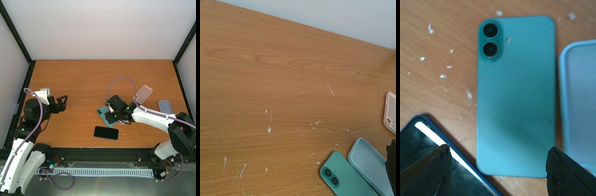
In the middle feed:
Question: Would the gripper still be short of the teal phone at column 347, row 183 after advancing 100mm in the direction it points? (yes/no)
Answer: yes

Question: How far left or right should I steer the arm to line up with the teal phone at column 347, row 183, in millimetres? Roughly is fine. Count left as positive.
Answer: -106

